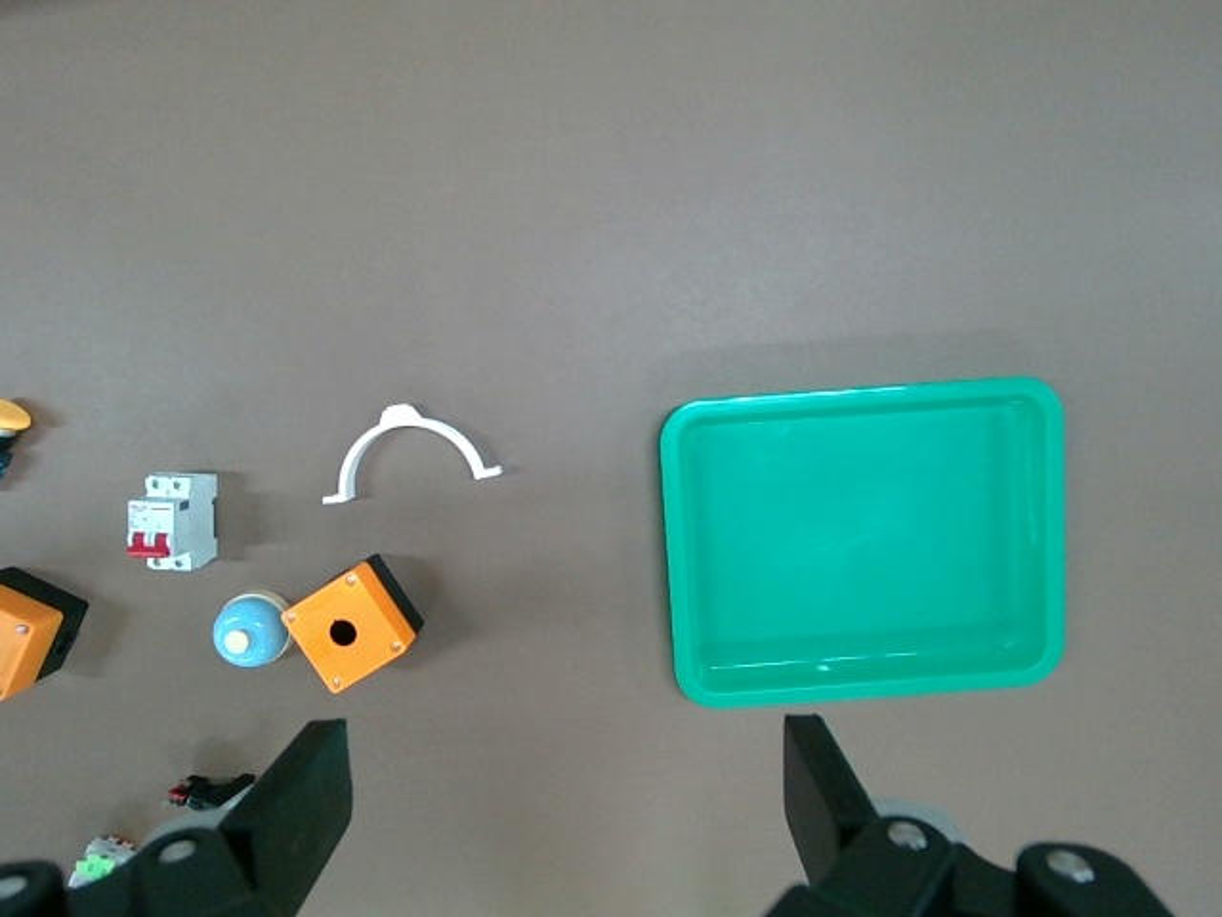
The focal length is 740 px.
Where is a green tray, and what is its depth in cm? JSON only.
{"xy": [867, 535], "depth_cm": 64.3}
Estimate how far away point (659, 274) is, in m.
0.618
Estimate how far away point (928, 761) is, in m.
0.666
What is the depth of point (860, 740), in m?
0.664
